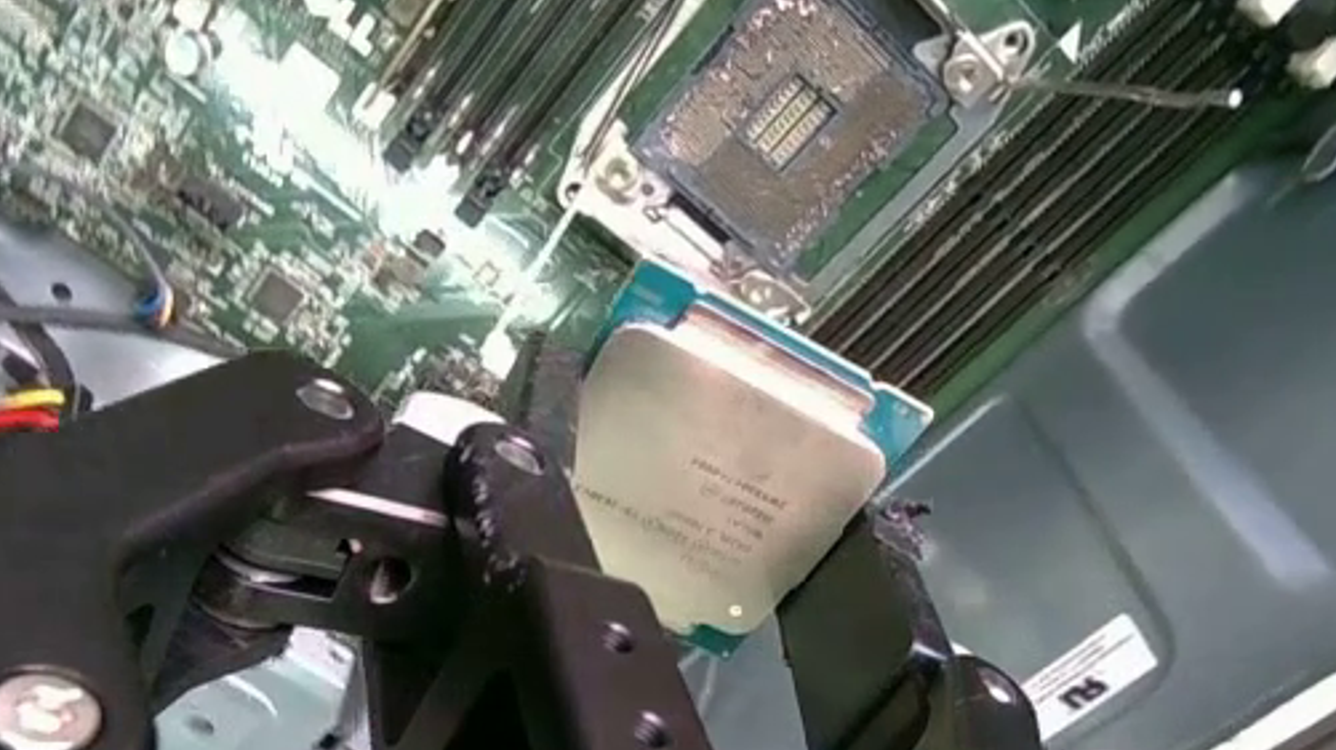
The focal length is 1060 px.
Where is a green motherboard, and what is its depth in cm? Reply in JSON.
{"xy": [262, 140], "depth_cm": 26.1}
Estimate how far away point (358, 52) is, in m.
0.249
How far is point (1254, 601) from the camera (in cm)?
18.7
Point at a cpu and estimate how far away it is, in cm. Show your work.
Position in the image: (732, 473)
Edges: (579, 395), (835, 538)
Apparent span = sqrt((835 - 579)^2 + (538 - 395)^2) = 293 px
True span: about 4.2 cm
Depth = focal length * true span / apparent span = 1060 * 4.2 / 293 = 15.2 cm
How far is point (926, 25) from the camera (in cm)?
24.1
